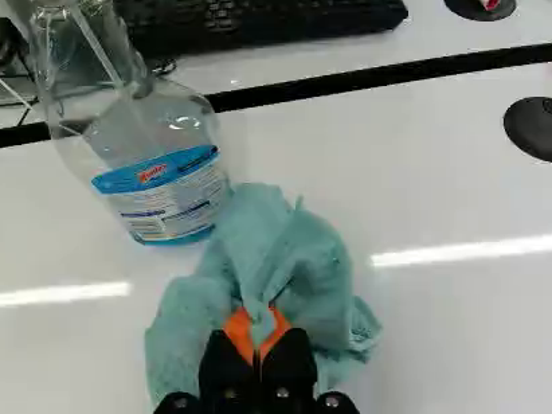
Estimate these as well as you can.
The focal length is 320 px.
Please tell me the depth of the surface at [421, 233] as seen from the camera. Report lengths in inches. 12.3 in or so.
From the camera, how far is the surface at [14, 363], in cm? About 25.0 cm.
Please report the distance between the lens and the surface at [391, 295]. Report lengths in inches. Somewhere near 11.0 in.
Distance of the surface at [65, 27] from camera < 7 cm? no
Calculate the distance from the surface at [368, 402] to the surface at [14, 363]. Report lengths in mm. Looks like 308 mm.
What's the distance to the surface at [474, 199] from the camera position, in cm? The surface at [474, 199] sits about 33.1 cm away.
